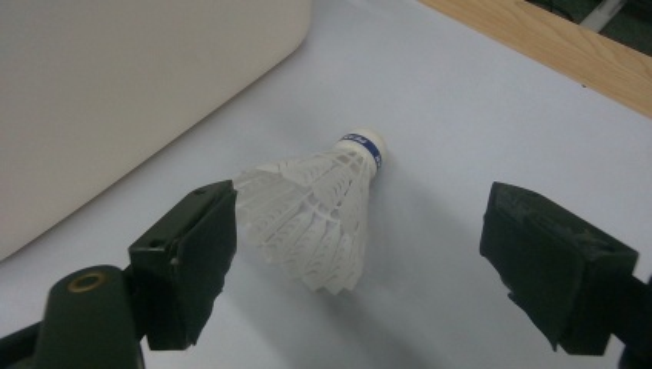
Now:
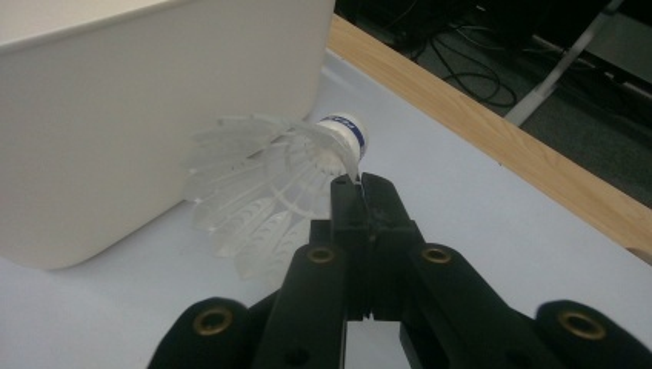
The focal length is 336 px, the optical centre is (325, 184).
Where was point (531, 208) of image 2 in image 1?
[638, 144]
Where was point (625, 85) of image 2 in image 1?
out of view
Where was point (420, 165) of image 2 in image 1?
[466, 97]
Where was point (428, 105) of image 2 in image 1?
[471, 18]
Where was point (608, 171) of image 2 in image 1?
out of view
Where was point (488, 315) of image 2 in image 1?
on the gripper
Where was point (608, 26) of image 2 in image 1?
out of view
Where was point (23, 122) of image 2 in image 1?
out of view
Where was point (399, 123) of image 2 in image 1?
[432, 43]
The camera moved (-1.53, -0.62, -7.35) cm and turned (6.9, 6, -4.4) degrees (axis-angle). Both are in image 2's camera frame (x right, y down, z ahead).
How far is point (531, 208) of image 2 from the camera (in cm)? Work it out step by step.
In image 1: (638, 144)
Lens distortion: small
Corrected for the turn = (638, 144) rotated by (-6.9, -6, 4.4) degrees = (578, 207)
Shift in x = 578 - 531 = 47 px
Pixels from centre = 578 - 325 = 253 px
Depth = (focal length * move right - pixels from centre * move ahead) / shift = (336 * (-1.53) - 253 * (-7.35)) / 47 = (-514.08 - (-1859.55)) / 47 = 1345.47 / 47 = 28.6 cm
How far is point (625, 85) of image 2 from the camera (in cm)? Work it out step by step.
In image 1: out of view, so can't triangulate
Depth ≈ 161.3 cm
